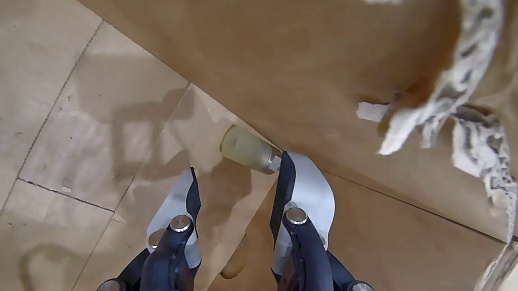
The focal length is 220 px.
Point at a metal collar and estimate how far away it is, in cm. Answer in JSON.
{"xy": [247, 154], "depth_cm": 16.5}
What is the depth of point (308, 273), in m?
0.068
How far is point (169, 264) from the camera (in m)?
0.073
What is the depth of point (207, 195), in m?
0.187
